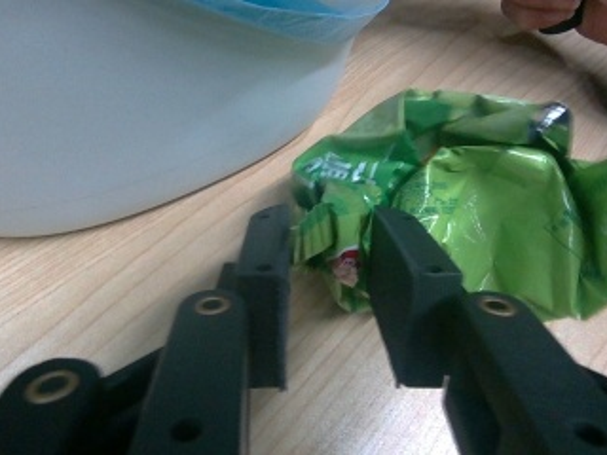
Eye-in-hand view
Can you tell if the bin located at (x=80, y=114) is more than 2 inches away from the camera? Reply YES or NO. YES
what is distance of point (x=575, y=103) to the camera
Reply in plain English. 8.9 inches, roughly.
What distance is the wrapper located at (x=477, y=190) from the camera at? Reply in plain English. Its depth is about 4.5 inches.
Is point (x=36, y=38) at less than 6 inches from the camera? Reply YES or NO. YES
